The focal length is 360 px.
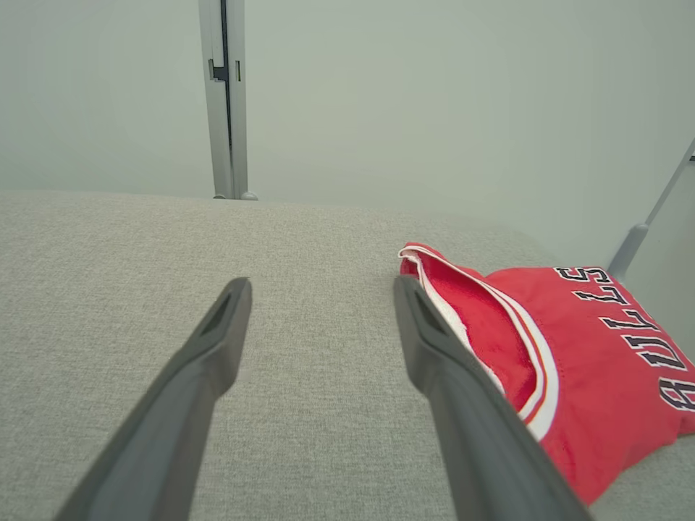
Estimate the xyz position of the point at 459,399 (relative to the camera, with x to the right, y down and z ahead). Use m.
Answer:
(0.022, 0.027, 0.072)

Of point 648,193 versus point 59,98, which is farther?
point 648,193

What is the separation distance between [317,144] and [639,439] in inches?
26.49

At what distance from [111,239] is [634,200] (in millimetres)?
1070

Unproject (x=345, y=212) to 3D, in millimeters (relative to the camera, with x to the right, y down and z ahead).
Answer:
(-3, -62, 462)

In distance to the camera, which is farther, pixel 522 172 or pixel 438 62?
pixel 522 172

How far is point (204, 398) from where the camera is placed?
0.071m

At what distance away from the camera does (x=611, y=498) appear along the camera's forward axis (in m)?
0.203

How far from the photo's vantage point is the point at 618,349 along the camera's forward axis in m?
0.261

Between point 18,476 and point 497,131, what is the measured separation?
862mm

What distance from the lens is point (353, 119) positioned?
2.379 feet

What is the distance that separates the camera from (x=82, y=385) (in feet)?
0.641

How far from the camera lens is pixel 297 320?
26.8 cm

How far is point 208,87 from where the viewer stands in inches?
25.89

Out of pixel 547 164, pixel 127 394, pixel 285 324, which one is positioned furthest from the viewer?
pixel 547 164

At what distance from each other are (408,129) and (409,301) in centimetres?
71.8

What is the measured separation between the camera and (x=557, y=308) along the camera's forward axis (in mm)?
283

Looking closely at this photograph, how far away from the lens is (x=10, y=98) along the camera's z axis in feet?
1.995

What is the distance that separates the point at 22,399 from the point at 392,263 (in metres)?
0.300

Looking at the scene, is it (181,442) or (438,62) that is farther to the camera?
(438,62)

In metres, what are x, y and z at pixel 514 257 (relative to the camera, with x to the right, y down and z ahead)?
(0.184, -0.003, 0.417)

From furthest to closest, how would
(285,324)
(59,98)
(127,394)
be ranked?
(59,98) > (285,324) > (127,394)

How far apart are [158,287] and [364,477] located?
7.99 inches
